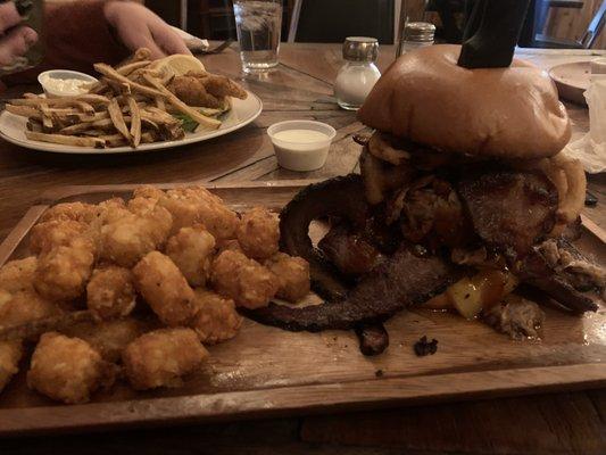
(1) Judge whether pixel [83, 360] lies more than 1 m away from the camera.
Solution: no
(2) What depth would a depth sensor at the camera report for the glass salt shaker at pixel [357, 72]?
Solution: 0.781 m
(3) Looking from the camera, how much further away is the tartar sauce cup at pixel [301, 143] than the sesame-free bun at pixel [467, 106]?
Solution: 0.190 m
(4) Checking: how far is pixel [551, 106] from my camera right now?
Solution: 0.458 m
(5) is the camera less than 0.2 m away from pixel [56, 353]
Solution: no
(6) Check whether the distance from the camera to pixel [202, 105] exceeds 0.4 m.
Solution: yes
